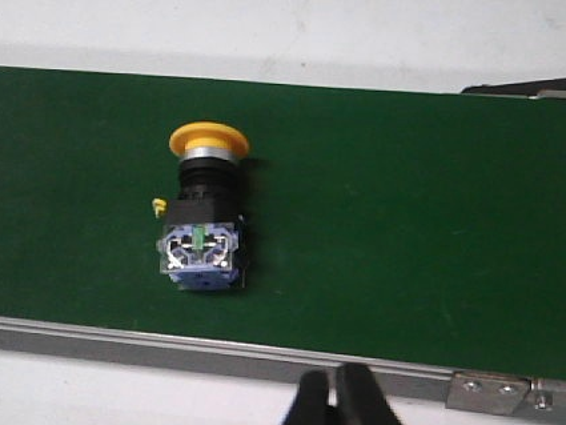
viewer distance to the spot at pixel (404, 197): 12.8 in
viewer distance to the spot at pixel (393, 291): 12.0 in
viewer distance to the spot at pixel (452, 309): 11.6 in
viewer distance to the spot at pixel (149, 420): 14.5 in
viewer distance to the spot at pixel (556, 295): 11.5 in
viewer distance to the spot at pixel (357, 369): 4.3 in
